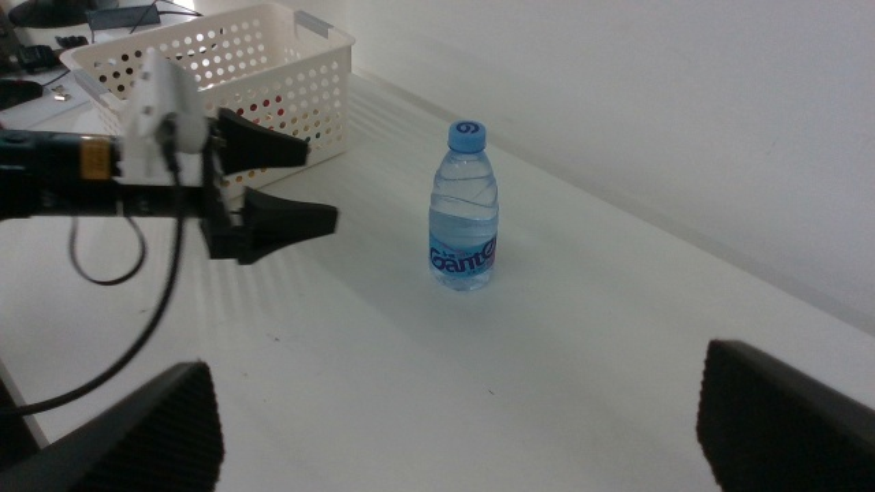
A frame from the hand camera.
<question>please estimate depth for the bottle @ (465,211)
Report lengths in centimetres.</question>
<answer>54.2 centimetres from the camera.</answer>
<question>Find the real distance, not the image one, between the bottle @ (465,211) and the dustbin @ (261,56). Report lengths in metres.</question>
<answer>Just about 0.460 metres.</answer>
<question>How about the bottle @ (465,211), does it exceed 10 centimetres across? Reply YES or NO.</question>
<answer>NO</answer>
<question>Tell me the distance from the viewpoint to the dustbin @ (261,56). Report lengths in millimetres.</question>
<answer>Looks like 844 millimetres.</answer>
